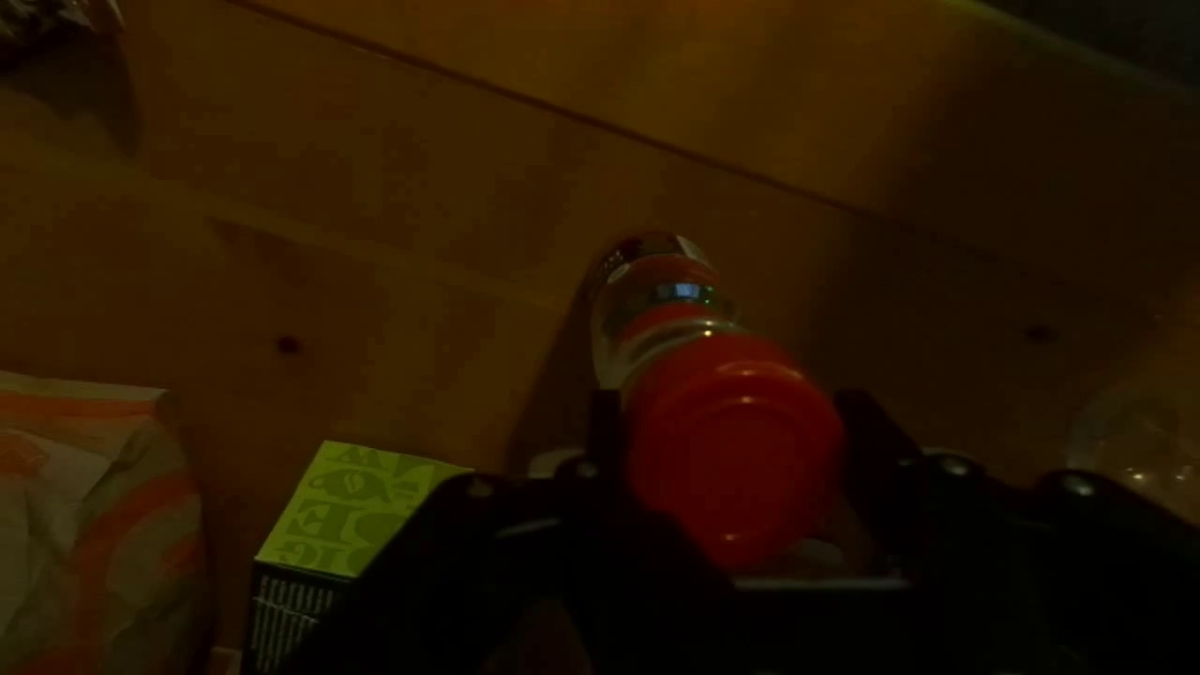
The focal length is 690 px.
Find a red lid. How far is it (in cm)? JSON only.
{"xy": [735, 427], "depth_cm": 14.9}
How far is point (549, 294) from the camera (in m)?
0.288
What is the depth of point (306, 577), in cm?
23.4
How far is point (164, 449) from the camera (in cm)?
28.1
